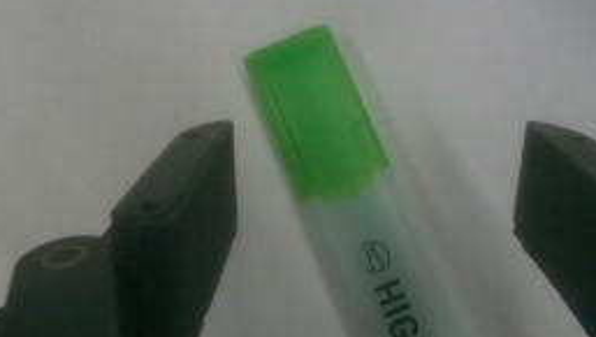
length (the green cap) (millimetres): 41
